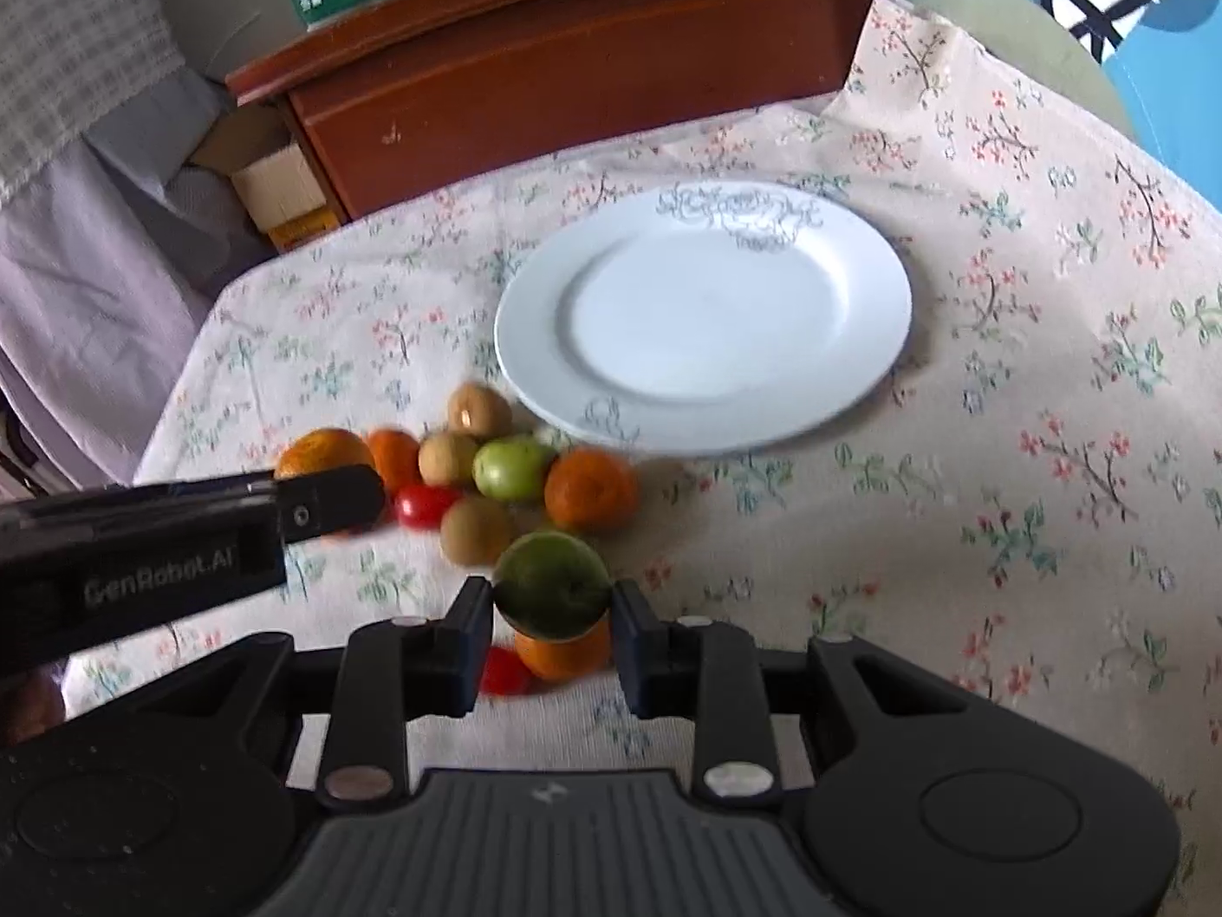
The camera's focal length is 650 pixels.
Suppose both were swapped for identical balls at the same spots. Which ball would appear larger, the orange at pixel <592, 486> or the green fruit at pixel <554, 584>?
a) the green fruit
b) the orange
a
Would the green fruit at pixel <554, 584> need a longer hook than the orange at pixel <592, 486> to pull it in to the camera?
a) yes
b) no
b
